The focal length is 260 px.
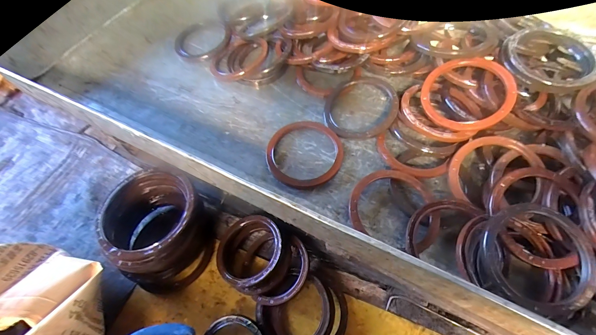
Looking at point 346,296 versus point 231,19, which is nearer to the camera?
point 346,296

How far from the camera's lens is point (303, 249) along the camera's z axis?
528 mm

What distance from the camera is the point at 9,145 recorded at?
0.742 metres

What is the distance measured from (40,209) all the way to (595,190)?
3.869ft

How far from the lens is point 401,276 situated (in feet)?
1.401

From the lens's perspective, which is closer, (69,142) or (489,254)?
(489,254)

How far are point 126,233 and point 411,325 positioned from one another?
0.615 meters

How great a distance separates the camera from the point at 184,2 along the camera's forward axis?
0.801 meters

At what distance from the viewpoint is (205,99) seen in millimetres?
619

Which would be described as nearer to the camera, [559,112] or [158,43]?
[559,112]

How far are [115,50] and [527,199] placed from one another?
3.297 feet

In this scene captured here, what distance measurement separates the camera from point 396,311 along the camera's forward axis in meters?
0.519

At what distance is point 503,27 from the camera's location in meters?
0.595

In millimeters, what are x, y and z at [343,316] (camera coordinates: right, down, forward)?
(88, 289, 510)

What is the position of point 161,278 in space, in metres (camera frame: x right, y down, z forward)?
(-0.289, 0.236, 0.557)

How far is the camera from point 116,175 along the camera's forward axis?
0.696 meters

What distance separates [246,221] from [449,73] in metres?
0.534

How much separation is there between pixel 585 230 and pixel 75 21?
3.729ft

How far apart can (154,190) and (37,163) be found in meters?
0.462

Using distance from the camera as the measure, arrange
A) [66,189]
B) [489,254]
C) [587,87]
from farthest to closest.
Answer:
1. [66,189]
2. [587,87]
3. [489,254]

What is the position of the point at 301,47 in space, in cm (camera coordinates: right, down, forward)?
(0.9, -31.2, 68.3)

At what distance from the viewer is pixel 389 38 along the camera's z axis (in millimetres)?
585

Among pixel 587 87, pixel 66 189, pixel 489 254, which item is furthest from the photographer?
pixel 66 189
